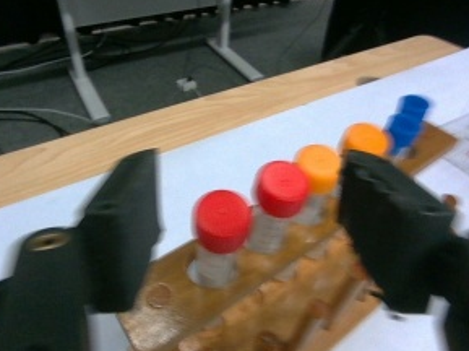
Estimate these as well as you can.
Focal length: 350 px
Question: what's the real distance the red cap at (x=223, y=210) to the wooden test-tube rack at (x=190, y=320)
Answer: About 2.0 inches

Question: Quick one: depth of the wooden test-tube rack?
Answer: About 5.6 inches

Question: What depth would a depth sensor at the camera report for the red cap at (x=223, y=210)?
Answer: About 4.9 inches

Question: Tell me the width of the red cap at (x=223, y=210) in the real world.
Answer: About 0.8 inches

